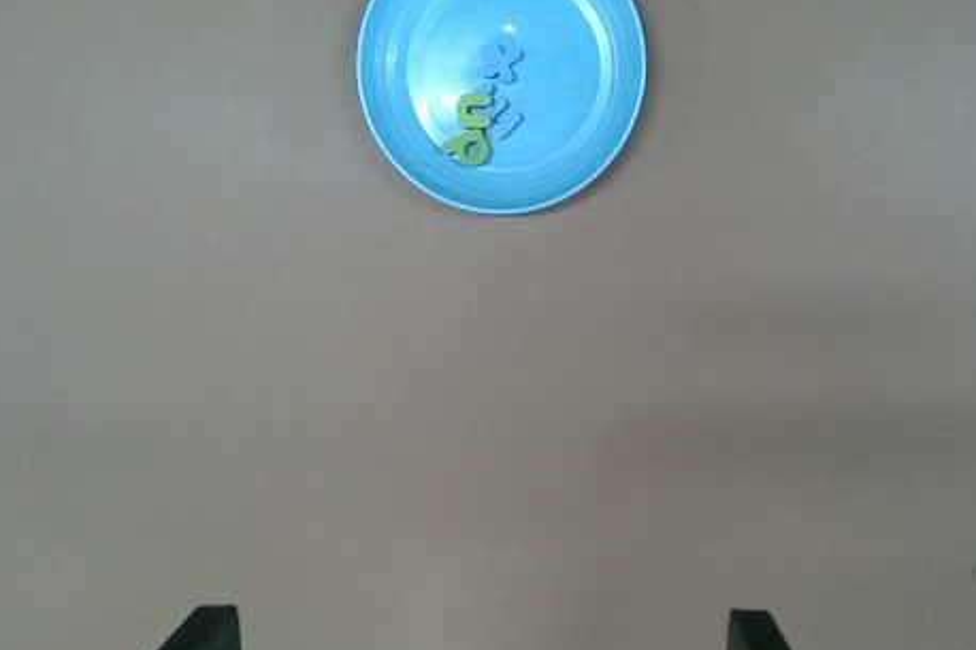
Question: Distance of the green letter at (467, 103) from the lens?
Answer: ~587 mm.

